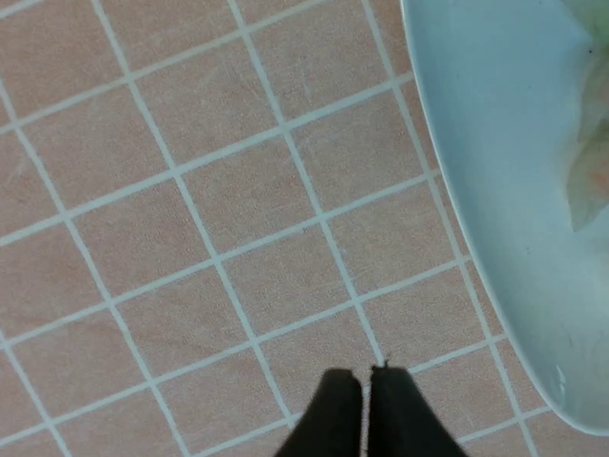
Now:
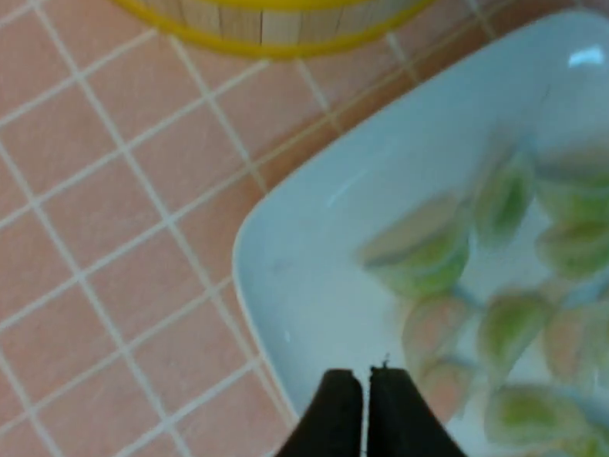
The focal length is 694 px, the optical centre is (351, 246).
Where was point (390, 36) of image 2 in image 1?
out of view
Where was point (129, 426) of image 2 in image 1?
[239, 124]
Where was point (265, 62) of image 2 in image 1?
out of view
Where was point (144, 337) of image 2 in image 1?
[271, 19]
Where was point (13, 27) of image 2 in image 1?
out of view
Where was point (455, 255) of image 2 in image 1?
out of view
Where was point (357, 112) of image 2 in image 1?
out of view
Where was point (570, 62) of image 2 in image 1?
out of view
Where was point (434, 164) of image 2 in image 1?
out of view
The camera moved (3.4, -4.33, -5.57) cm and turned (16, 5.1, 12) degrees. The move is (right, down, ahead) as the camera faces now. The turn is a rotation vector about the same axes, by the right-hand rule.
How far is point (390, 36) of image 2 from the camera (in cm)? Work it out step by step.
In image 1: out of view, so can't triangulate
Estimated depth ≈ 35.8 cm
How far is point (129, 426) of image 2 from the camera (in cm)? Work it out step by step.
In image 1: (239, 124)
Lens distortion: small
With the camera's turn undone = (239, 124) rotated by (-16, -5.1, -12) degrees = (172, 351)
Disparity in y = 351 - 426 = -75 px
Pixels from centre = 351 - 246 = 105 px
Depth = (focal length × move down - pixels from centre × move ahead) / disparity = (694 × (-4.33) - 105 × (-5.57)) / (-75) = (-3005.02 - (-584.85)) / (-75) = -2420.17 / (-75) = 32.3 cm
